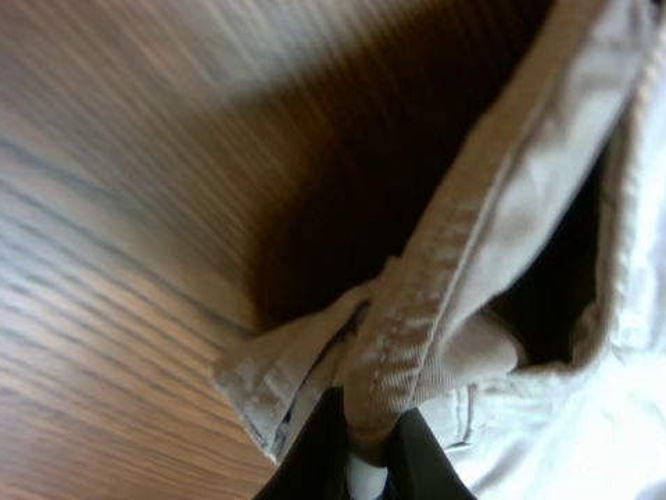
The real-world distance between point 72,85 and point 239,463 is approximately 18.1 cm.
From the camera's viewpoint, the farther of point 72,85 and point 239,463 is point 239,463.
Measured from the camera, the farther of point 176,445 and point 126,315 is point 176,445.
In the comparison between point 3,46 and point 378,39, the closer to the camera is point 3,46.
